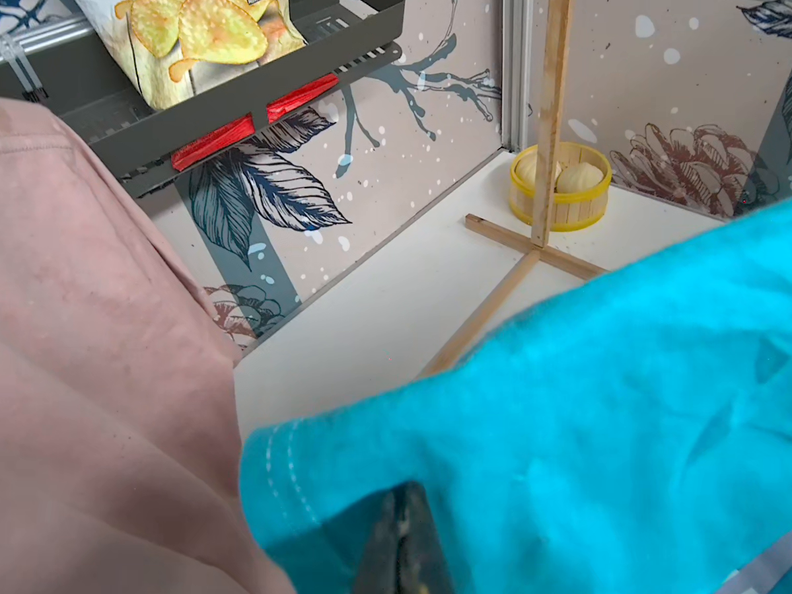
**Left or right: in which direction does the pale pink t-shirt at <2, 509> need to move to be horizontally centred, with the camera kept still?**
right

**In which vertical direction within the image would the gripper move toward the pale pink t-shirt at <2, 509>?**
down

